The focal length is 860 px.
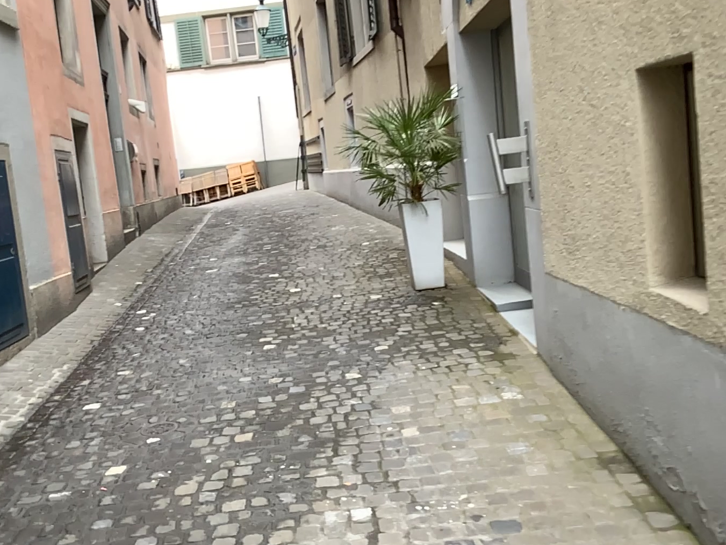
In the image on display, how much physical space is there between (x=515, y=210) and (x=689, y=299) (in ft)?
7.36

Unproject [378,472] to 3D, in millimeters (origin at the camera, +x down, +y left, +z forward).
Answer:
(812, -62, 3482)

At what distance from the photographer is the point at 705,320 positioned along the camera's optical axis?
2.52 metres

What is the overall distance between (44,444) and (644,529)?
2792 mm

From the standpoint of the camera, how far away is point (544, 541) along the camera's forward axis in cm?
286

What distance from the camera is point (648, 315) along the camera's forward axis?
9.58 ft

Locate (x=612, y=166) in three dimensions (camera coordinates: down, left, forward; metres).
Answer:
(-0.39, -0.91, 3.19)

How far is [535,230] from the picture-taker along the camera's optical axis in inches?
176

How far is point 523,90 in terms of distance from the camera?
438 centimetres

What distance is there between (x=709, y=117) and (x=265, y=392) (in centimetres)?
290

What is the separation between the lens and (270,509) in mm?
3242

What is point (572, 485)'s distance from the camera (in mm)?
3244

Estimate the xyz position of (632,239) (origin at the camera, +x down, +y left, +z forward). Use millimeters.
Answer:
(-117, -945, 3080)

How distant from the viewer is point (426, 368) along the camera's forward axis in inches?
188

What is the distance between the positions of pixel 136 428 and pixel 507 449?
1.86m

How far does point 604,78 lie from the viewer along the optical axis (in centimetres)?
317
